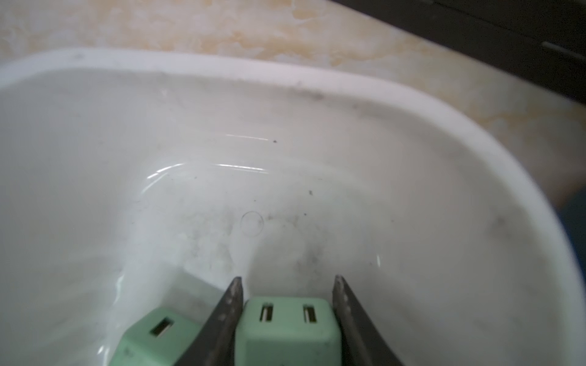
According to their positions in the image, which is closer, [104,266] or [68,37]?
[104,266]

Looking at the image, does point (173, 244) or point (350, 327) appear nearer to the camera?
point (350, 327)

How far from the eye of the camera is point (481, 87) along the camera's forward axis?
11.3 cm

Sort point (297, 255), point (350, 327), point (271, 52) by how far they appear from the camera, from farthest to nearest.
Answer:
1. point (271, 52)
2. point (297, 255)
3. point (350, 327)

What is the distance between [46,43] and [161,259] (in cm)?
17.2

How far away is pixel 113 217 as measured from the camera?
0.118 meters

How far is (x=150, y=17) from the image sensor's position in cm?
14.1

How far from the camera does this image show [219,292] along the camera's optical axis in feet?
0.367

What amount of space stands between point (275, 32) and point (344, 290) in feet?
0.464

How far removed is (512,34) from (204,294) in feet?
0.656

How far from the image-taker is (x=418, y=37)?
120 millimetres

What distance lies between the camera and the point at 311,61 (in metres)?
0.124

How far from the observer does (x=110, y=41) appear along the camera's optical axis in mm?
141

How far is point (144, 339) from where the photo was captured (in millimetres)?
91

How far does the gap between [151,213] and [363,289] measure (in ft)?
0.393

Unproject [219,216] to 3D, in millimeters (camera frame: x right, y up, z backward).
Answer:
(-39, -19, -116)

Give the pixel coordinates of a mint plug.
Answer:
(287,329)

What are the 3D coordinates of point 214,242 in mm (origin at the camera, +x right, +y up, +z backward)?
(-41, -33, -115)
